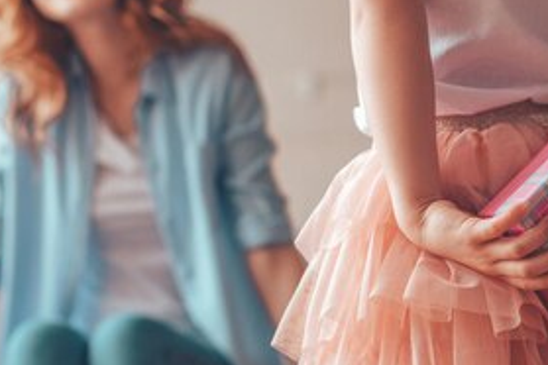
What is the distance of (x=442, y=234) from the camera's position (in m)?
0.90

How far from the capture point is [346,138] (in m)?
6.76

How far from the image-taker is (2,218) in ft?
6.47

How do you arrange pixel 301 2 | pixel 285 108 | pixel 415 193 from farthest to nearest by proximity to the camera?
pixel 285 108 > pixel 301 2 > pixel 415 193

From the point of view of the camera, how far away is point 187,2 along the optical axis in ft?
6.83

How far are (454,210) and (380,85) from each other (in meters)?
0.11

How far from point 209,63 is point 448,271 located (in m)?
1.08

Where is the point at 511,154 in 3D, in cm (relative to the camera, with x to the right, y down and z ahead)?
(17, -2, 97)

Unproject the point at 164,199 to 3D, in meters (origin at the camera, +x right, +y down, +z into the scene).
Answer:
(-0.16, 0.02, 1.89)

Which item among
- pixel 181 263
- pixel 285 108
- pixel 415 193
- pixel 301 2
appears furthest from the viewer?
pixel 285 108

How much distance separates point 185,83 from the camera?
193 cm

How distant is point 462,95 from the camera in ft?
3.26

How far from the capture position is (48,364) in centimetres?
156

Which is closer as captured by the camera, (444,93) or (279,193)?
(444,93)

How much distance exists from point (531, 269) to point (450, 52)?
0.68 feet

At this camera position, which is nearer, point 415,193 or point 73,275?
point 415,193

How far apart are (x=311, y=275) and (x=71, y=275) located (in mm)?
927

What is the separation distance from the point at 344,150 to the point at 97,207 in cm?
462

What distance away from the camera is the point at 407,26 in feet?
3.11

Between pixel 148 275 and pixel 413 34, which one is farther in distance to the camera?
pixel 148 275

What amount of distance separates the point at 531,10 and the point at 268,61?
17.6ft

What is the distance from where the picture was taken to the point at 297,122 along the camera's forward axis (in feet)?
23.3

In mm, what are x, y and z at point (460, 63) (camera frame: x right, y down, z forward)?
(141, -90, 1002)
